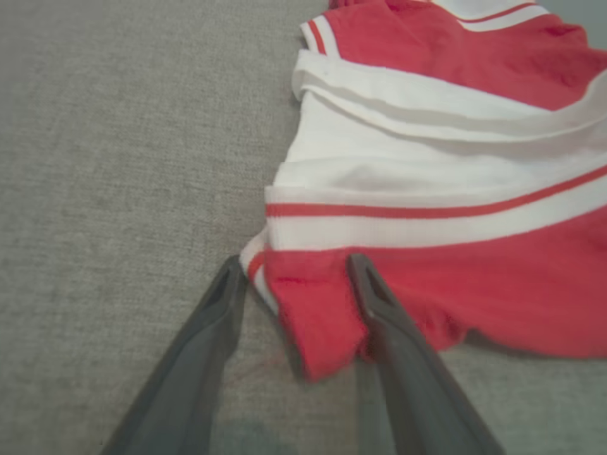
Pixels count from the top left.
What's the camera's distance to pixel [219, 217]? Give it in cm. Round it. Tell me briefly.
Maybe 10 centimeters.

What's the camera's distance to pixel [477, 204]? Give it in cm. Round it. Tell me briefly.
Maybe 11 centimeters.

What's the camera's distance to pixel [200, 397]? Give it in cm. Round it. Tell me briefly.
Maybe 6 centimeters.

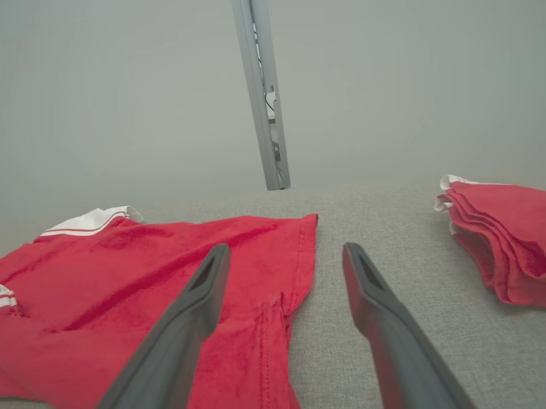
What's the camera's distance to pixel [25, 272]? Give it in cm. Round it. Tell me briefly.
Maybe 33 centimeters.

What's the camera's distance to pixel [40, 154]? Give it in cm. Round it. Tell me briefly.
Maybe 81 centimeters.

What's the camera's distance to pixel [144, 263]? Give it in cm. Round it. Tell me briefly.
Maybe 31 centimeters.

